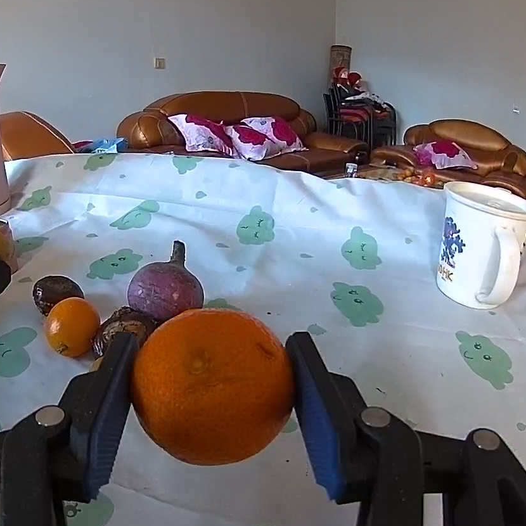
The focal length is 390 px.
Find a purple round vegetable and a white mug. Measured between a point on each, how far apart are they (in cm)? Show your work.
Purple round vegetable: pixel (164, 289), depth ~ 24.6 cm
White mug: pixel (488, 223), depth ~ 25.7 cm
Gap across the image ~ 25.9 cm
Depth gap = 25.7 - 24.6 = 1.1 cm
Distance = sqrt(gap across the image**2 + depth gap**2) = sqrt(25.9**2 + 1.1**2) = 25.9 cm
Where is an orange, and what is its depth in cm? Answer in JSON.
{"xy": [213, 386], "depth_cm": 9.1}
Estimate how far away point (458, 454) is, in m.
0.064
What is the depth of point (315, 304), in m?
0.297
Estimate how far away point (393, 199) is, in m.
0.416
